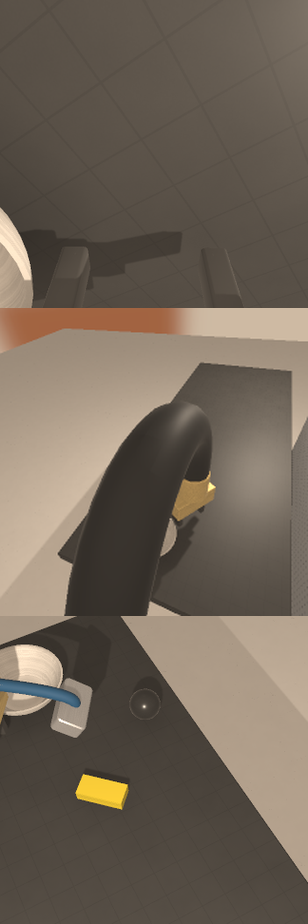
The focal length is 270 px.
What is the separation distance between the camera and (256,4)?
0.101m

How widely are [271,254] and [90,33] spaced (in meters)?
0.154

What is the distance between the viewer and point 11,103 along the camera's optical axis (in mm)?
116

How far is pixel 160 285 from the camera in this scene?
17.8 centimetres

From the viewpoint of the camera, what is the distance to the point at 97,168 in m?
0.133

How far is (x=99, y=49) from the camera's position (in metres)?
0.107

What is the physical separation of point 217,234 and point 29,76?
4.93 inches

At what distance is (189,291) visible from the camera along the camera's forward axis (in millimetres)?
181

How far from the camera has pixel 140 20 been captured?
0.336 feet

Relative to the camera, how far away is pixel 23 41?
10.5cm

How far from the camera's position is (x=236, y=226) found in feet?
0.500

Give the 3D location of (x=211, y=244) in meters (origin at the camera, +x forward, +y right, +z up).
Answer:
(0.159, 0.034, -0.054)

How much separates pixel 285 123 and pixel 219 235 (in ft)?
0.236

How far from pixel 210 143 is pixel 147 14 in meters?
0.060

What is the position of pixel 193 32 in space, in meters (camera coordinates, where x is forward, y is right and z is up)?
(0.105, 0.015, 0.045)

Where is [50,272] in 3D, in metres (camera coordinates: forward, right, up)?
(0.170, -0.067, -0.077)
